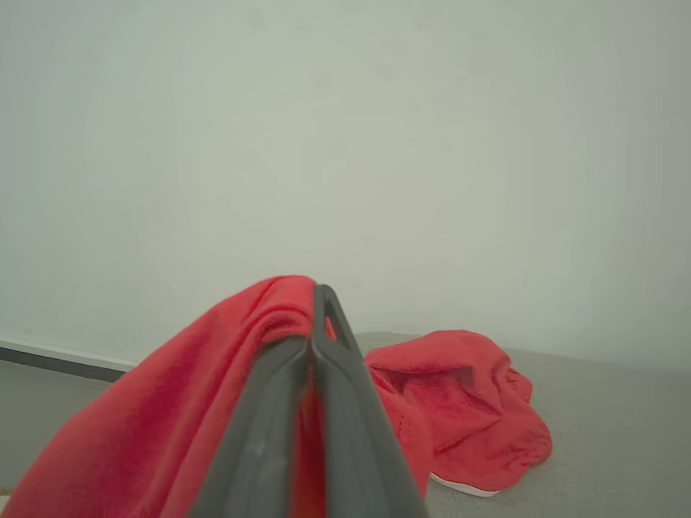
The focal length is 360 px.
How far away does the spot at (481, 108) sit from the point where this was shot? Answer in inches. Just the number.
23.4

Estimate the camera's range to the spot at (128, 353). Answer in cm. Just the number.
73.8

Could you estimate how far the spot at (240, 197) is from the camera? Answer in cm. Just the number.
64.4

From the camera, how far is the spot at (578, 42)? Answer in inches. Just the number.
22.1

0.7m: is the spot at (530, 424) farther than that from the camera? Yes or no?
No

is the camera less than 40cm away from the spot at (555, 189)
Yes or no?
No

